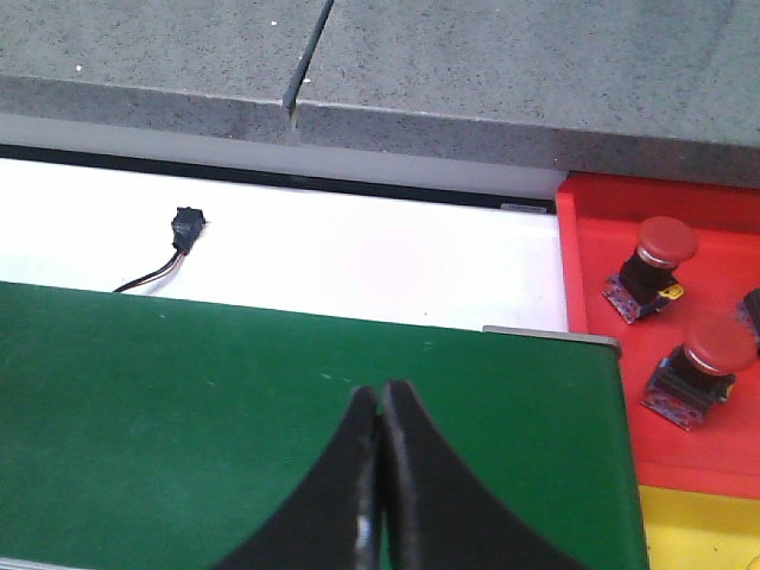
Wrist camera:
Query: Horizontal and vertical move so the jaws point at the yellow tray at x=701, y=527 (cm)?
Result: right by 17.9, down by 18.2
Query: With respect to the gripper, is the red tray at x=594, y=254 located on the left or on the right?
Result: right
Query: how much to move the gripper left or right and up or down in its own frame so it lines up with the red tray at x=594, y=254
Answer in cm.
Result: right by 16.7, down by 8.0
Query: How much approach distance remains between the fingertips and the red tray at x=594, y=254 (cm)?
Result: 34.3
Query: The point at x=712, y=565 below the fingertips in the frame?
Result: yes
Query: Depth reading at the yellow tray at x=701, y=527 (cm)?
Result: 33.3
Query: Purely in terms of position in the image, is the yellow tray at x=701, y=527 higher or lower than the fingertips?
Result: lower
